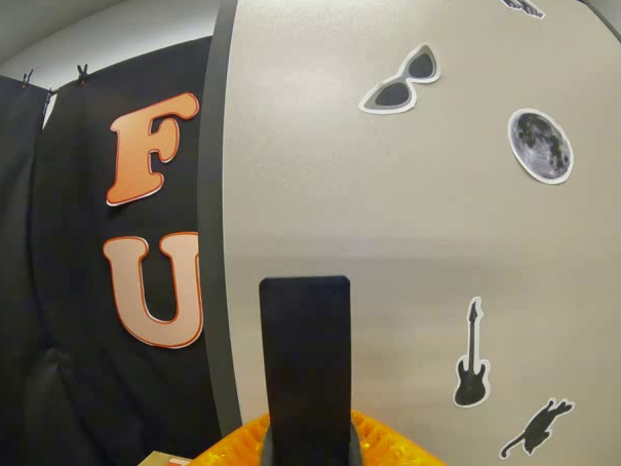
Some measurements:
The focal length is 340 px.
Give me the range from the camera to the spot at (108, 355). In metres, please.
about 0.720 metres
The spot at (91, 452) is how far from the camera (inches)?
about 23.3 inches
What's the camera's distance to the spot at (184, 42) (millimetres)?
about 794 millimetres
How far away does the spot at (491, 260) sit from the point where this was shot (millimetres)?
about 169 millimetres
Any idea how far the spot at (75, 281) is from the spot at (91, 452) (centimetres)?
about 56.7 centimetres
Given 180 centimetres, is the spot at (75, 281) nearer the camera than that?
yes
